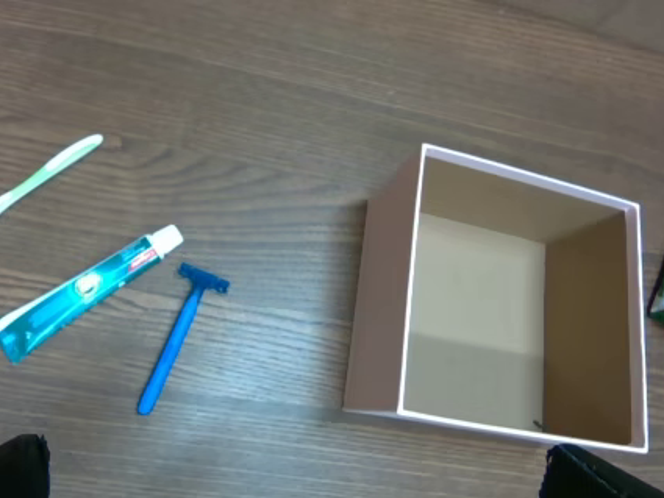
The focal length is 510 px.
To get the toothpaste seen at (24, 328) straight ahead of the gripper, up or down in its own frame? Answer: Down
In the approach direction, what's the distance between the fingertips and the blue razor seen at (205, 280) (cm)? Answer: 27.8 centimeters
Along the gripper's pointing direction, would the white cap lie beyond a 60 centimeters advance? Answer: No
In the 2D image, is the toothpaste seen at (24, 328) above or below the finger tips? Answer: Above
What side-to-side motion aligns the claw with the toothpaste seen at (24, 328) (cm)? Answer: Left by 19.1 centimeters
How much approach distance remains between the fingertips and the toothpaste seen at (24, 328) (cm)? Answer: 23.1 centimeters
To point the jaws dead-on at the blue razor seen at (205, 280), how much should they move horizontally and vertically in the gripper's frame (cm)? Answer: Left by 7.1 centimeters, down by 9.7 centimeters
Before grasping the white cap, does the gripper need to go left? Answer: Yes
